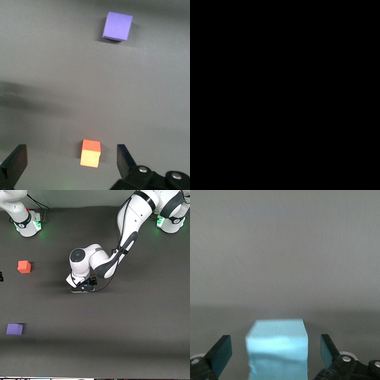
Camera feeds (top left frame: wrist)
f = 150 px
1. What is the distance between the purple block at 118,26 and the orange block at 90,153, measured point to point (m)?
0.396 m
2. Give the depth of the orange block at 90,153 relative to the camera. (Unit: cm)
50.8 cm
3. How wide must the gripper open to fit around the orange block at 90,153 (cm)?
6.3 cm
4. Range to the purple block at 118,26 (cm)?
39.9 cm
